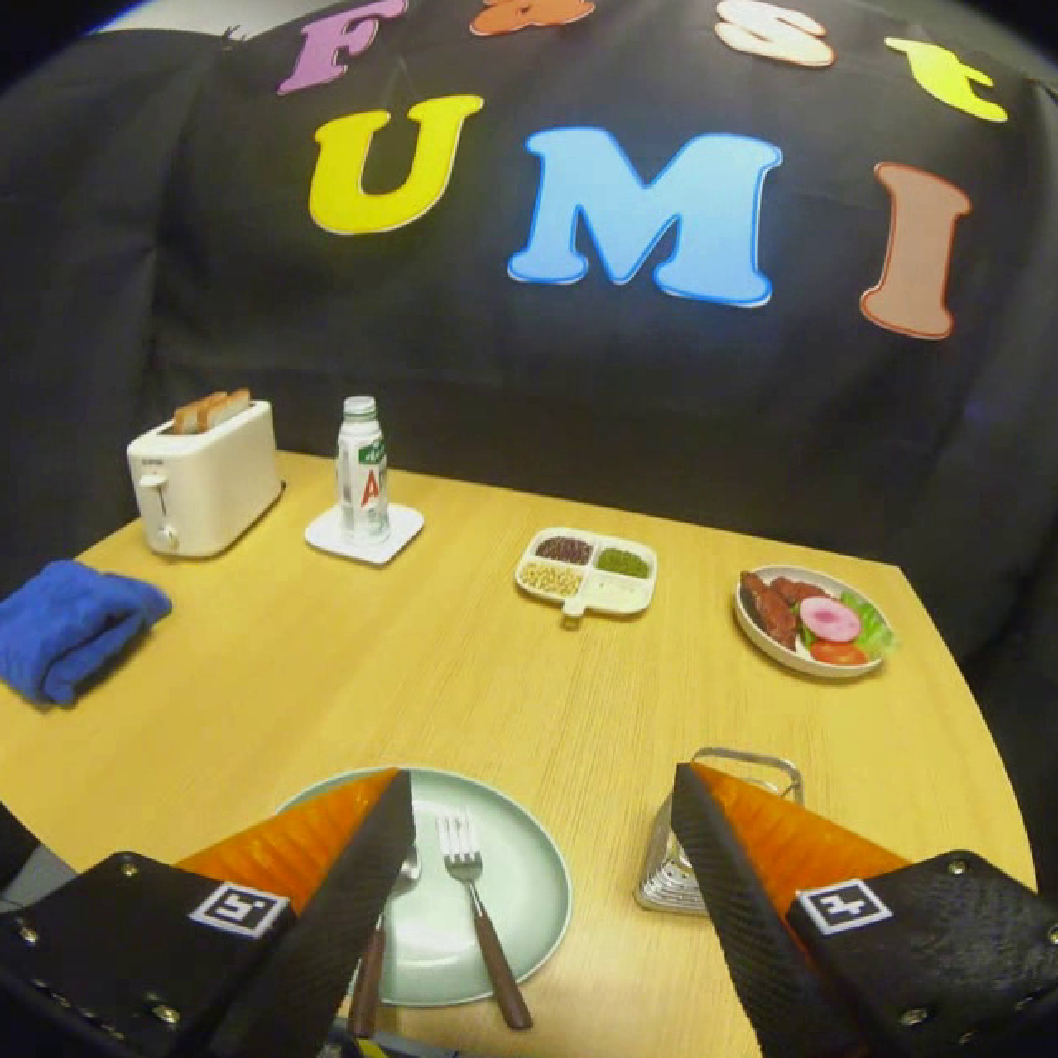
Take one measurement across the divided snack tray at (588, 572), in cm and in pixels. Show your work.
Real size ≈ 15.3 cm
Edge pixels: (519, 561), (654, 590)
Size in pixels = √((654 − 519)² + (590 − 561)²) = 138 px
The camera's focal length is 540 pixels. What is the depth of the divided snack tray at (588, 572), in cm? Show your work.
Distance from the camera = focal length × real size / size in pixels = 540 × 15.3 / 138 = 59.9 cm
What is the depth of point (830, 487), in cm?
62.3
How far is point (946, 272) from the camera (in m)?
0.417
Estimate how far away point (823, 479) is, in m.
0.620
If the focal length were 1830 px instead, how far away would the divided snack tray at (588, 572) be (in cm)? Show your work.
Distance from the camera = focal length × real size / size in pixels = 1830 × 15.3 / 138 = 202.9 cm
